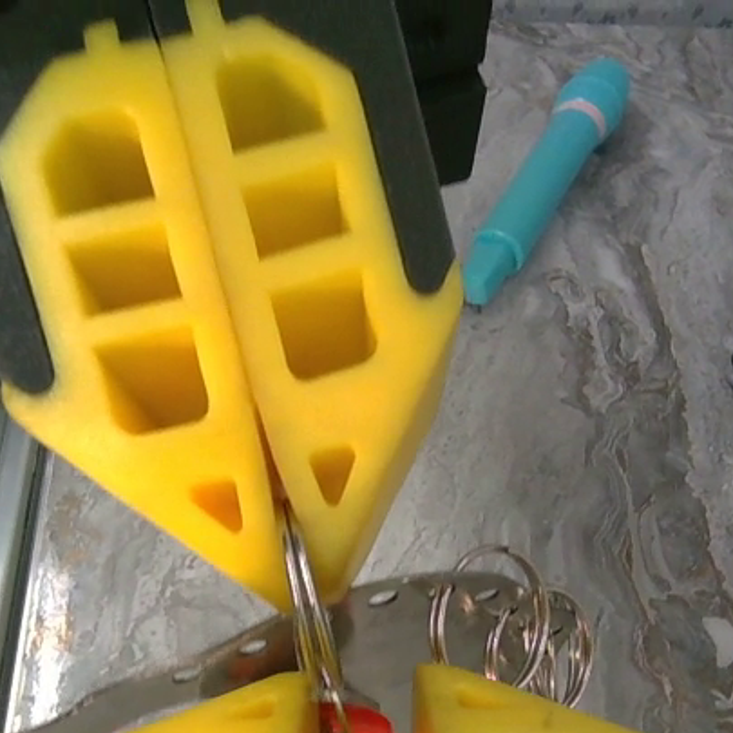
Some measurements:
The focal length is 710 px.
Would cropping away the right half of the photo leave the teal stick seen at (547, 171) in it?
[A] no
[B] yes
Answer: A
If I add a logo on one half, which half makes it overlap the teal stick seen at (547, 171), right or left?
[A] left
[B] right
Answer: B
